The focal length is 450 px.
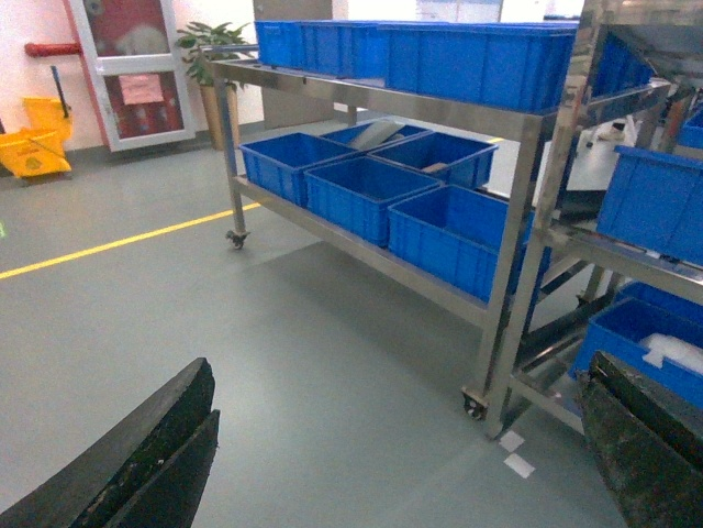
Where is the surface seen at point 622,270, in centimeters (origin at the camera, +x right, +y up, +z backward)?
(49.8, 0.8, -84.5)

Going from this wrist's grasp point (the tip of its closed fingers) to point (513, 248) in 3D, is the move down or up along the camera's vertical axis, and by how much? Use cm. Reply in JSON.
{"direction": "up", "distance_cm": 8.4}

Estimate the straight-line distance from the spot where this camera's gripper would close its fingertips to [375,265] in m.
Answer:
1.368

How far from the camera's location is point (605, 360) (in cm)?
9.5

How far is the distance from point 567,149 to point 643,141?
69.5cm

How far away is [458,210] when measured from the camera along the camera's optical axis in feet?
5.172

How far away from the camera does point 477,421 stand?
4.417ft

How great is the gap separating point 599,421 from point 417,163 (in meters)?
2.120

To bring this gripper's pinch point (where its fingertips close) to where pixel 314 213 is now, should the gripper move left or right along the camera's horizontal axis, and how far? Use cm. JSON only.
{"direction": "left", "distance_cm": 19.2}

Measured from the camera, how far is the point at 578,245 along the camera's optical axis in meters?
0.899

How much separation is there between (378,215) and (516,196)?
54.8 cm

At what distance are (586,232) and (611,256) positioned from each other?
0.280ft

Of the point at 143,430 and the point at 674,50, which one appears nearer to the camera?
the point at 143,430

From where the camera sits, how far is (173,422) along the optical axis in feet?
0.270

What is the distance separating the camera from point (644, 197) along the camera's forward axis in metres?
0.839

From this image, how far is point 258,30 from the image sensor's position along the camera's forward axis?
1853mm

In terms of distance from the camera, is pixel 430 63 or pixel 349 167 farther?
pixel 349 167

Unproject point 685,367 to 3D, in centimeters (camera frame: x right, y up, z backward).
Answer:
(69.1, -20.0, -94.1)

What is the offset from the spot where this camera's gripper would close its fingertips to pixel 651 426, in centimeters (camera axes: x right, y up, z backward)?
(4.4, -0.5, 2.0)

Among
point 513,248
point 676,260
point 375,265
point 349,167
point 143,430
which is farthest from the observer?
point 349,167

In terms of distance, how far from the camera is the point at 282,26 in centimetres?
172.5

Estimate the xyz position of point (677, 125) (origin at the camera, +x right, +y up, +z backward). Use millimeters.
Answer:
(910, 429, -1274)

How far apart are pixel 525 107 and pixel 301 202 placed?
3.370 feet

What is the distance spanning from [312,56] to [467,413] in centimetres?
136.8

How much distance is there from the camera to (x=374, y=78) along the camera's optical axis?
4.647 ft

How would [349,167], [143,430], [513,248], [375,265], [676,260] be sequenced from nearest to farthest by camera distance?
[143,430] → [676,260] → [513,248] → [375,265] → [349,167]

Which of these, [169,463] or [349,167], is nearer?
[169,463]
